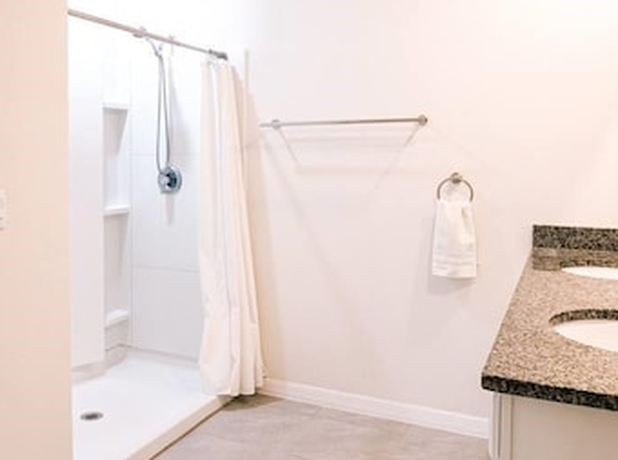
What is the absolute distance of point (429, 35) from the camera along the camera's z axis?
269cm

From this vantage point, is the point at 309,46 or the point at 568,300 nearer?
the point at 568,300

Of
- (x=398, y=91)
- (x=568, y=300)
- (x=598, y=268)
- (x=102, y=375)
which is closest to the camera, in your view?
(x=568, y=300)

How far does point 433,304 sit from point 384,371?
1.40 feet

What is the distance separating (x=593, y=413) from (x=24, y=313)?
1.56m

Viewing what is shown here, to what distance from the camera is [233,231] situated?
300cm

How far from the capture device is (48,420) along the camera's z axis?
1.92 m

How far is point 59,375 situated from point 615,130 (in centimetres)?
233

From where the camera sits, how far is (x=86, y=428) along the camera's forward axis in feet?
8.93

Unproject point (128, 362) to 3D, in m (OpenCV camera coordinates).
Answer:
(-1.08, 0.78, 3.51)

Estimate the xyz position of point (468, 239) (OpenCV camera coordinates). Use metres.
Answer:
(0.70, 0.03, 2.63)

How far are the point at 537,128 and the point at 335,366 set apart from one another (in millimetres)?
1507

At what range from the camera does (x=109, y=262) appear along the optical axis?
353cm

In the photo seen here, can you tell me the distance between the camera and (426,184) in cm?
279

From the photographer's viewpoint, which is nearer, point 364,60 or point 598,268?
point 598,268

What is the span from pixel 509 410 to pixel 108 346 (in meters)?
2.84

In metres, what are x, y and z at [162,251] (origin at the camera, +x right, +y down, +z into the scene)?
(-0.87, 0.12, 3.47)

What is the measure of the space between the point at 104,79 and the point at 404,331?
7.19 feet

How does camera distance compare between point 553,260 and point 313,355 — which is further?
point 313,355

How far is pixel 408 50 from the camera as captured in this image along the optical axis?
9.00 feet

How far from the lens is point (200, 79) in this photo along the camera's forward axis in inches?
120

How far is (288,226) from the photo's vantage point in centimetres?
309

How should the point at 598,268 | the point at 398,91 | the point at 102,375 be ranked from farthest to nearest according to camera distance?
the point at 102,375
the point at 398,91
the point at 598,268
